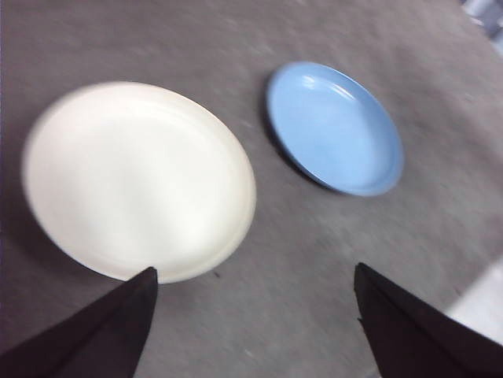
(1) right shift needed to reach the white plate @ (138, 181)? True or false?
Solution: false
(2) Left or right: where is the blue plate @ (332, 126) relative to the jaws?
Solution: right
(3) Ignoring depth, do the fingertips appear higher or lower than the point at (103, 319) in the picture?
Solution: higher
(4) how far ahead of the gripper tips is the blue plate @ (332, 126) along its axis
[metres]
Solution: approx. 0.395 metres
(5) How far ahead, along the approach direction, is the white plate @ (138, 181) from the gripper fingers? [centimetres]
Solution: approx. 22.6 centimetres
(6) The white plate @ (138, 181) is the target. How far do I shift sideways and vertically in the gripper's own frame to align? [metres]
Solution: left: 0.118 metres; down: 0.045 metres
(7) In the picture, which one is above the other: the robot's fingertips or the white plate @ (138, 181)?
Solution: the white plate @ (138, 181)
